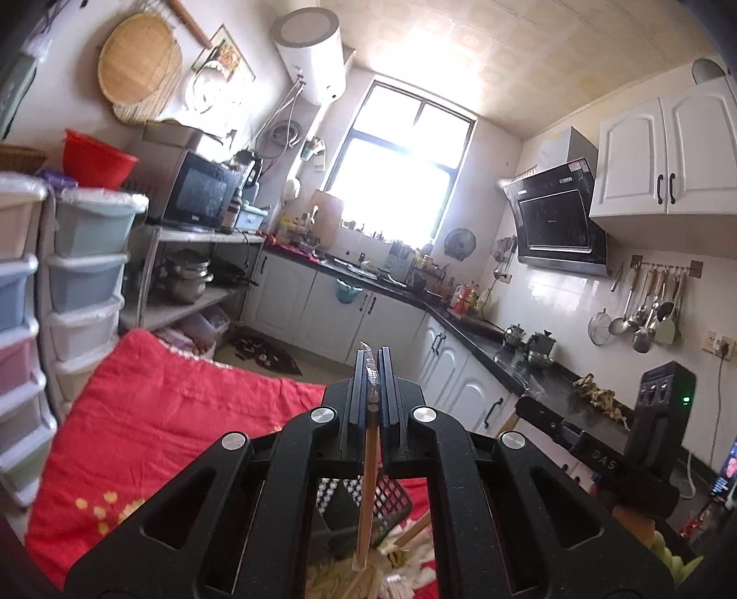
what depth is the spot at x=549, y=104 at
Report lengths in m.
1.63

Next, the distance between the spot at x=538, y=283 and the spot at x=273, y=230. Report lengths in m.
2.10

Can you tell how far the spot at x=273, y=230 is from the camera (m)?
2.29

